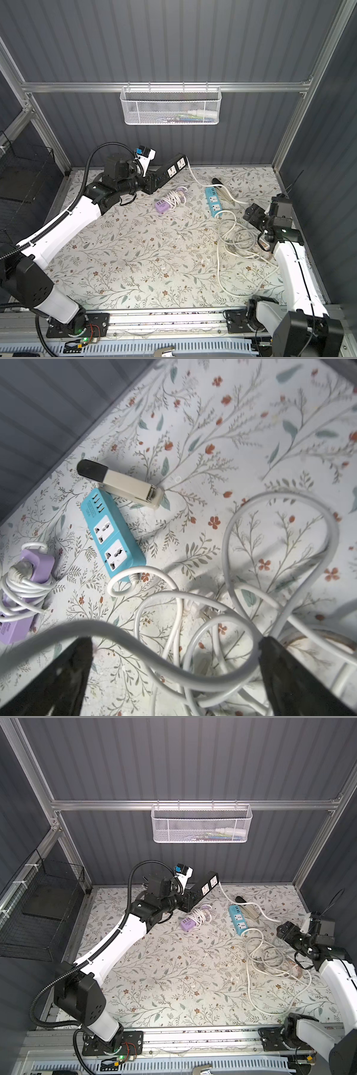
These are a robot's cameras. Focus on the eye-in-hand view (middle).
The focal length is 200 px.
Camera view: the blue power strip at 112,534 left or right of the gripper?
=> left
What distance along the pointing axis separates the jaws from the blue power strip at 112,534? Answer in mm. Roughly is fine. Just the number.
=> 212
